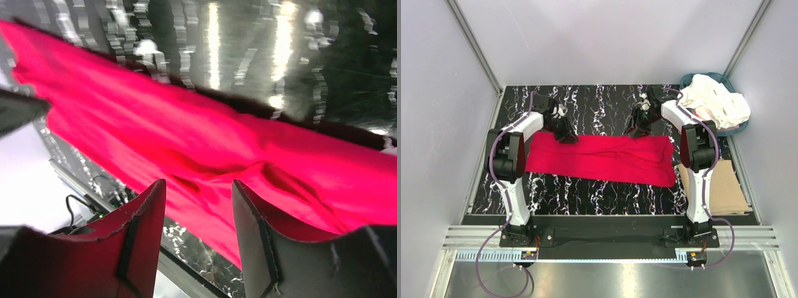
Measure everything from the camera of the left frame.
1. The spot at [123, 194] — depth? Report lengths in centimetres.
46.7
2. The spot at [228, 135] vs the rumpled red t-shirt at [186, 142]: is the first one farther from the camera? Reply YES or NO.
NO
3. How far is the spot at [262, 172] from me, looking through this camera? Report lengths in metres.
0.172
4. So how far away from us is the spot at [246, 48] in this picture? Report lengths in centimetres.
15.0
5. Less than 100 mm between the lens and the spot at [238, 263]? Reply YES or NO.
NO
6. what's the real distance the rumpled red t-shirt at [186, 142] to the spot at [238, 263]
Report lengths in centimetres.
17.2
